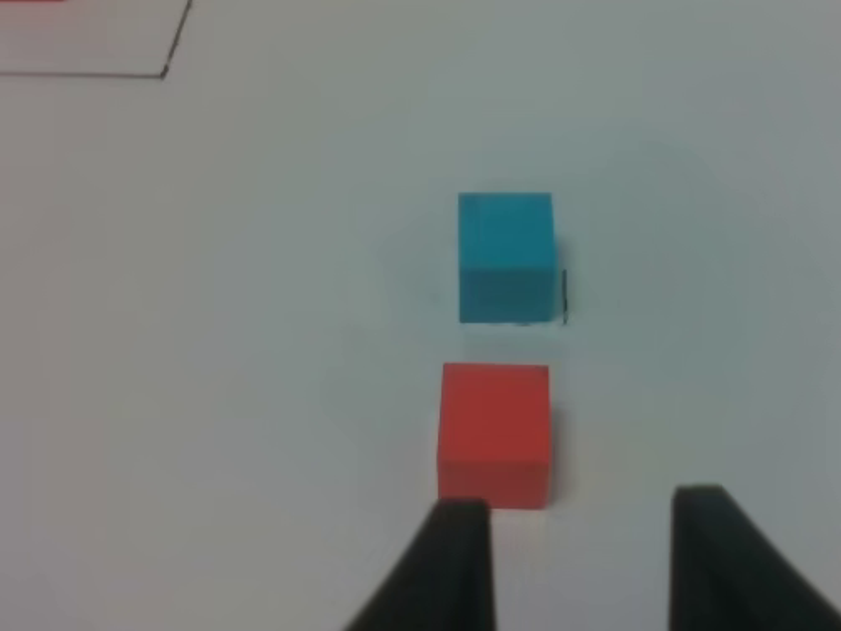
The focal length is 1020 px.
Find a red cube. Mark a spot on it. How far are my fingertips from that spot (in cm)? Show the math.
Where the fingertips would meet: pixel (559, 539), depth ≈ 12.0 cm
Red cube: pixel (495, 430), depth ≈ 36.7 cm
Forward = object depth - fingertip depth = 36.7 - 12.0 = 24.7 cm
Right of the fingertips ≈ -1.8 cm
Down from the fingertips ≈ 2.2 cm
Distance = √(forward² + right² + down²) = √(24.7² + (-1.8)² + 2.2²) = 24.9 cm
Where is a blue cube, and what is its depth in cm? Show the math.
Pixel: (504, 255)
Edges: (509, 193), (509, 322)
Span in pixels = 322 - 193 = 129 px
Physical span ≈ 5.5 cm
Distance from the camera = focal length · physical span / span in pixels = 1020 · 5.5 / 129 = 43.5 cm
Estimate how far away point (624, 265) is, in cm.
46.5
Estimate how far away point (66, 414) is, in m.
0.40
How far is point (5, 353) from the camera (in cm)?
41.4
